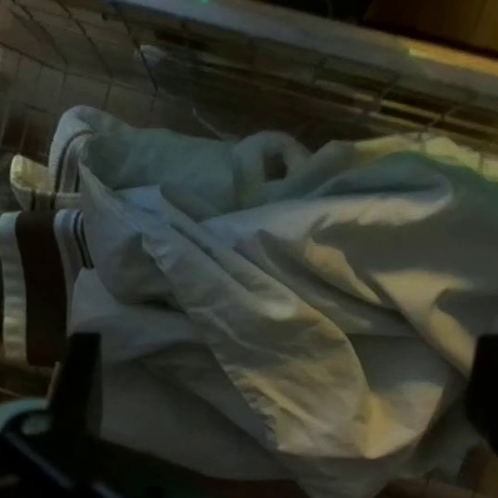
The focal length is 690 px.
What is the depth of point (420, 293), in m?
0.372
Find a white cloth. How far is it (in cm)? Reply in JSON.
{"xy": [291, 294], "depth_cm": 37.5}
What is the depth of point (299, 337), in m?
0.387
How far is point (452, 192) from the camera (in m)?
0.352
